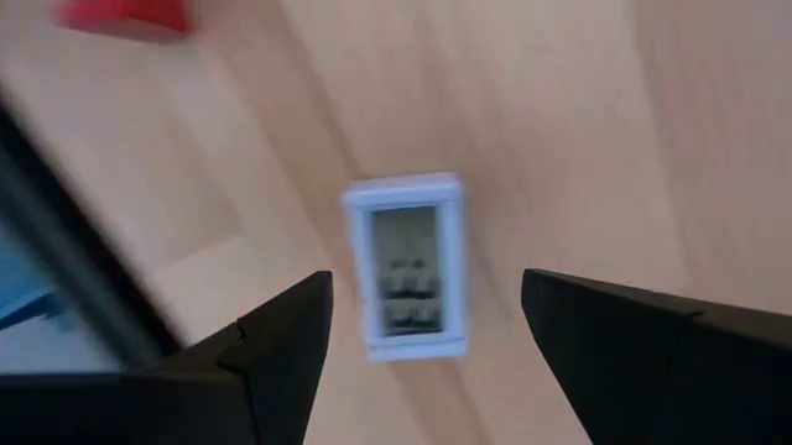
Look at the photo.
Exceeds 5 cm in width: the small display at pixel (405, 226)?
nope
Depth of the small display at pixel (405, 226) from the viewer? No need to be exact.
13 cm
